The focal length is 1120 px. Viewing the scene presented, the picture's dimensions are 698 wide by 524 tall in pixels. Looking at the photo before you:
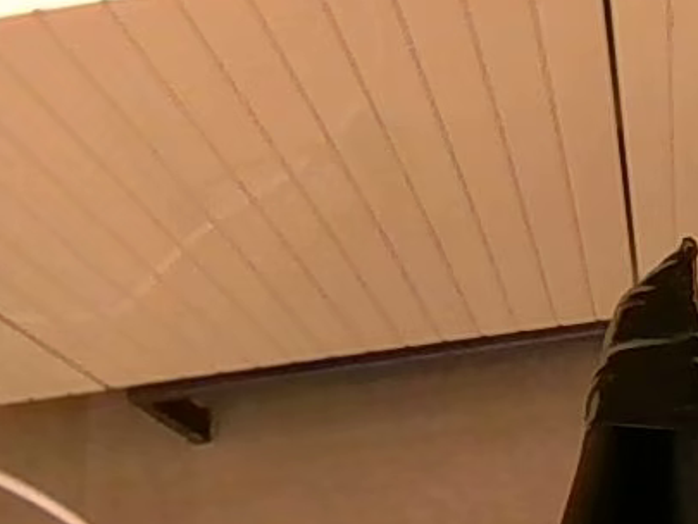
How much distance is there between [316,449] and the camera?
0.69 m

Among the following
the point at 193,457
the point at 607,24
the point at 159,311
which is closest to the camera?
the point at 607,24

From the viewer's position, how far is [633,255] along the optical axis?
528 millimetres

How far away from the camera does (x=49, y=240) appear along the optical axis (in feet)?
1.62

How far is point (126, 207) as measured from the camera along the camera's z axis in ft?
1.56

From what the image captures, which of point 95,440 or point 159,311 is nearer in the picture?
point 159,311

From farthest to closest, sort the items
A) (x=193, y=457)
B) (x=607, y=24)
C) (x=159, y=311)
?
1. (x=193, y=457)
2. (x=159, y=311)
3. (x=607, y=24)

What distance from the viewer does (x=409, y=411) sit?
68.8cm

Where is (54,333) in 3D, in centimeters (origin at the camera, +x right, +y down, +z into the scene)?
(-13.5, 3.6, 56.8)

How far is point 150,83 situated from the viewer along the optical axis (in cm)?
41.1

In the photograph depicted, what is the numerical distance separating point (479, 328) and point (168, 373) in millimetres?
165

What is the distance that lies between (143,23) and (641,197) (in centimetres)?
21.8

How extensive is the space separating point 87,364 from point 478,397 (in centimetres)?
22.3

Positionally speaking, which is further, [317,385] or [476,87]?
[317,385]

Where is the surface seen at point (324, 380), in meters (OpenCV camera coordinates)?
(-0.013, 0.075, 0.710)

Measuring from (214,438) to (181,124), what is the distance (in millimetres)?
323

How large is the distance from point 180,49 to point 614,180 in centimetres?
18.3

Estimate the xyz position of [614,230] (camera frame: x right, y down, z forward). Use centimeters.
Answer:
(12.1, -1.4, 50.5)

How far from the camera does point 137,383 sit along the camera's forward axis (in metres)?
0.62

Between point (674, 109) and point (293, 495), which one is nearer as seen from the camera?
point (674, 109)

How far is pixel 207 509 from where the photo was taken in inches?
27.23

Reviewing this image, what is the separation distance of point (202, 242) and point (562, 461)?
27.0cm

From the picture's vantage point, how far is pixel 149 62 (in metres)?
0.40
